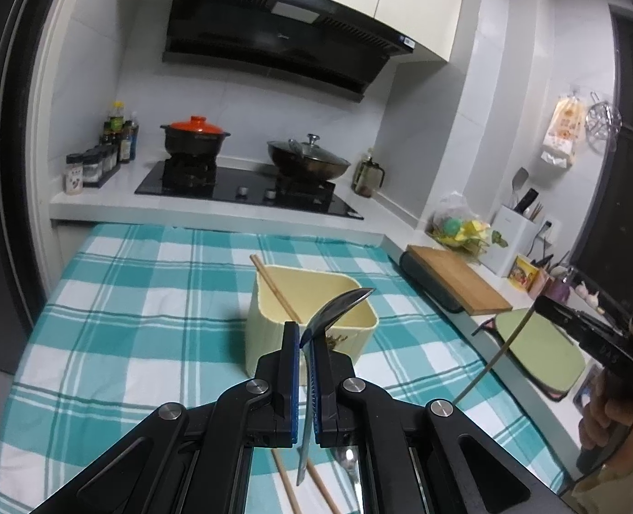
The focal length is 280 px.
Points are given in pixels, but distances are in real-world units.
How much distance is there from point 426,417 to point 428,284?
2.331 feet

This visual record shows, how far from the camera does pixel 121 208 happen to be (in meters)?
0.586

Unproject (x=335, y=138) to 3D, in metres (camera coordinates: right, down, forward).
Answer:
(0.100, -0.579, 1.291)

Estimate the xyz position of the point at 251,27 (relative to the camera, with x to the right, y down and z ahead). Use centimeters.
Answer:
(-22.1, -84.2, 75.7)

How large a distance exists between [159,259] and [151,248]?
5.1 cm

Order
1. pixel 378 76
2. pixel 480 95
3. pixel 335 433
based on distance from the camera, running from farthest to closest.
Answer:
pixel 378 76 → pixel 480 95 → pixel 335 433

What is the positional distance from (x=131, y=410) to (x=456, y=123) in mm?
1220

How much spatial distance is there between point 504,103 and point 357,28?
25.72 inches

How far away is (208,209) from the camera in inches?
27.78

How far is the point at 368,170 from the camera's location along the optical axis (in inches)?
51.15

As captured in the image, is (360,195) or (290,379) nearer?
(290,379)

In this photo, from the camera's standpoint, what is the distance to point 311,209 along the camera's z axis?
92.5cm

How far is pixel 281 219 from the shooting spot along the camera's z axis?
30.79 inches

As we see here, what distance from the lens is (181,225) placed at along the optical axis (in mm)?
673

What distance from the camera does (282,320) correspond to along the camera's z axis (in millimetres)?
416

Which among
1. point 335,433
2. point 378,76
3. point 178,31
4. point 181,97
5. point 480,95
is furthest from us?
point 378,76

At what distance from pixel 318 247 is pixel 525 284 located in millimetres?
806

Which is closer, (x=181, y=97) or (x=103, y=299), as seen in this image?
(x=103, y=299)

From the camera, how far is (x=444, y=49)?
0.832m

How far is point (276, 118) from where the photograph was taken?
1151 mm

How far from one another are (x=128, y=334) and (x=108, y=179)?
0.640m

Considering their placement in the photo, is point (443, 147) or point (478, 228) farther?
point (443, 147)

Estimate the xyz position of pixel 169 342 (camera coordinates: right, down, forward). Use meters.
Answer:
(-0.223, 0.131, 0.375)
